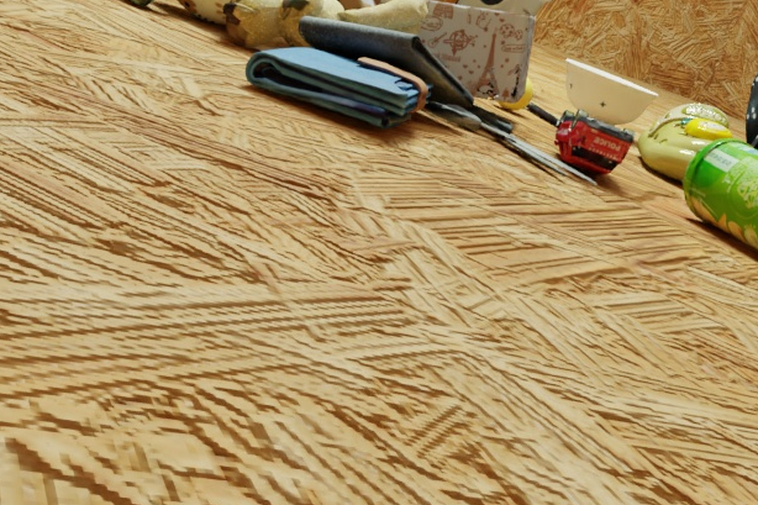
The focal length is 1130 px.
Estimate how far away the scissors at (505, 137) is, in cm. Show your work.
Opposite edges: (429, 100), (596, 183)
True size across the line of sight: about 14.7 cm
Size in pixels = sqrt((596 - 429)^2 + (183 - 100)^2) = 186 px
Depth = focal length * true size / size in pixels = 1130 * 14.7 / 186 = 89.3 cm
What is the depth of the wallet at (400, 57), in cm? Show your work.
Opposite edges: (299, 20), (471, 95)
True size across the line of sight: about 14.0 cm
Size in pixels = sqrt((471 - 299)^2 + (95 - 20)^2) = 188 px
Depth = focal length * true size / size in pixels = 1130 * 14.0 / 188 = 84.1 cm
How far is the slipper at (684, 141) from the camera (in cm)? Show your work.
Opposite edges: (649, 169), (718, 109)
True size across the line of sight: about 9.4 cm
Size in pixels = sqrt((718 - 649)^2 + (169 - 109)^2) = 91 px
Depth = focal length * true size / size in pixels = 1130 * 9.4 / 91 = 116.7 cm
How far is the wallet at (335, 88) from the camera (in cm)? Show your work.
Opposite edges: (250, 57), (416, 110)
True size across the line of sight: about 11.7 cm
Size in pixels = sqrt((416 - 250)^2 + (110 - 57)^2) = 174 px
Depth = focal length * true size / size in pixels = 1130 * 11.7 / 174 = 76.0 cm
